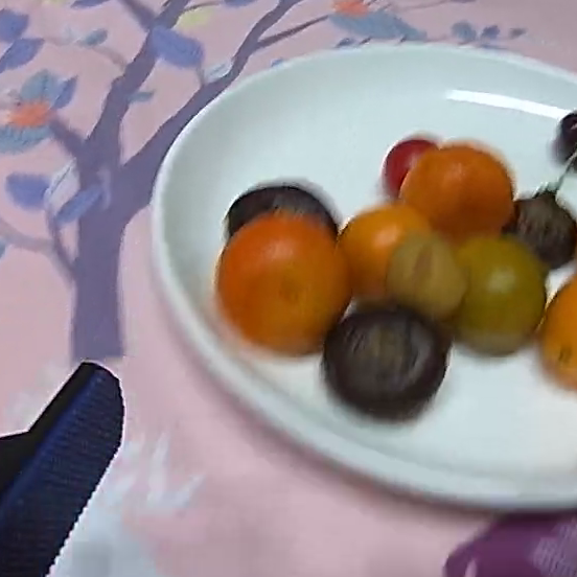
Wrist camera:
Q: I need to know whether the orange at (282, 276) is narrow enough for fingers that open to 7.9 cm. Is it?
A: Yes
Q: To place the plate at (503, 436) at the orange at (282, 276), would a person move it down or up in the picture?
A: Up
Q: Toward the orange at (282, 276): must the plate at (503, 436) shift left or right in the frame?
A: Left
